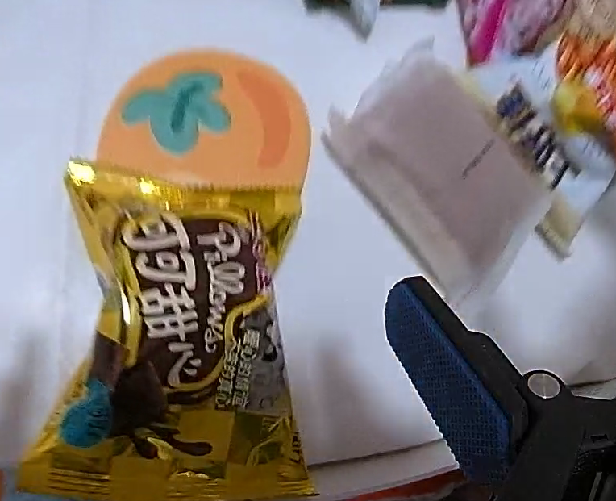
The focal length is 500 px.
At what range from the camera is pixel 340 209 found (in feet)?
0.665

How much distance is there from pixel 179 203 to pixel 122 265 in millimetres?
30

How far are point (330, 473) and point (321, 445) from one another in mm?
13

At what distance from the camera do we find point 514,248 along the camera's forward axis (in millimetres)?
200

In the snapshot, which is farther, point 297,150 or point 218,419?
point 297,150

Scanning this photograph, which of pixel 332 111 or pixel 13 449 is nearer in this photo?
pixel 13 449

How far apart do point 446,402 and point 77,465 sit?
0.299 ft

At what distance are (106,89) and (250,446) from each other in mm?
146

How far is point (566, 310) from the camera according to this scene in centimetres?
23.3

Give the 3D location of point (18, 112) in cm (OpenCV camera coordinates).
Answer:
(-11.2, -5.2, 16.4)

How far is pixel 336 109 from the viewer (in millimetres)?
197

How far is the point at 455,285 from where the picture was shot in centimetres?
19.8

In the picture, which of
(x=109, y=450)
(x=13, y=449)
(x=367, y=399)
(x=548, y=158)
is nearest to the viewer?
(x=109, y=450)

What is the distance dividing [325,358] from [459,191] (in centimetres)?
8.4

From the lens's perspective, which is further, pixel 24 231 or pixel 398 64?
pixel 398 64

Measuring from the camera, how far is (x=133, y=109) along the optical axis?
0.182 meters

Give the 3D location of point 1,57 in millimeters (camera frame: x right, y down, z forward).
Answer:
(-126, -78, 166)

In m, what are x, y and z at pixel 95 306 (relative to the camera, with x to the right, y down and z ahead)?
(-0.072, 0.022, 0.161)

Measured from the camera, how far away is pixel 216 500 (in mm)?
128

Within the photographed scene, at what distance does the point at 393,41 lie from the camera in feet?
0.780

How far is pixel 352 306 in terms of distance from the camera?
0.637 ft

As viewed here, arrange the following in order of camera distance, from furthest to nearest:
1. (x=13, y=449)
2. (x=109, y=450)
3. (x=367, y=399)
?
(x=367, y=399)
(x=13, y=449)
(x=109, y=450)

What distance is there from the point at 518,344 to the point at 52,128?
0.735ft
